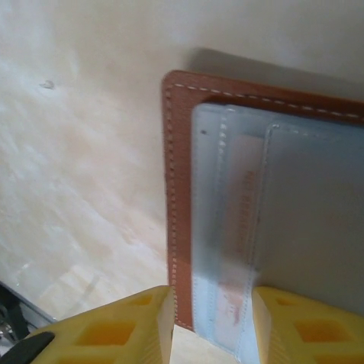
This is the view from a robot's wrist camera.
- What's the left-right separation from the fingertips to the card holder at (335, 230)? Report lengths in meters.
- right by 0.028 m
